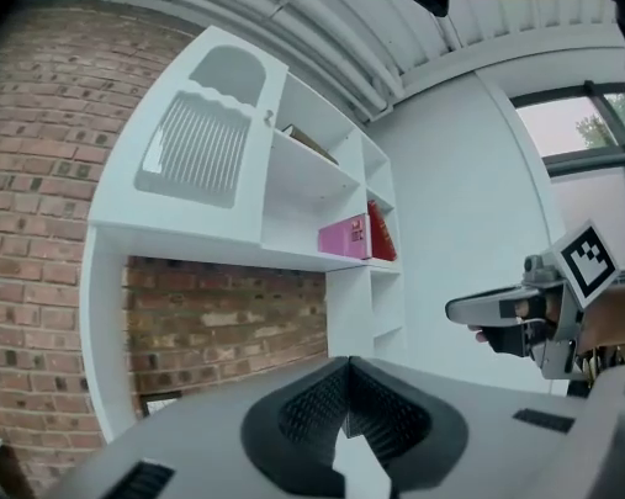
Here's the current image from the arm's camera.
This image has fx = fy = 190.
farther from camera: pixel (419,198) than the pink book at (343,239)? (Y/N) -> Y
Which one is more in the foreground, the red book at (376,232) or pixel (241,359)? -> Pixel (241,359)
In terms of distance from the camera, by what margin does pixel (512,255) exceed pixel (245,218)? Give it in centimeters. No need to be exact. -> 27 centimetres
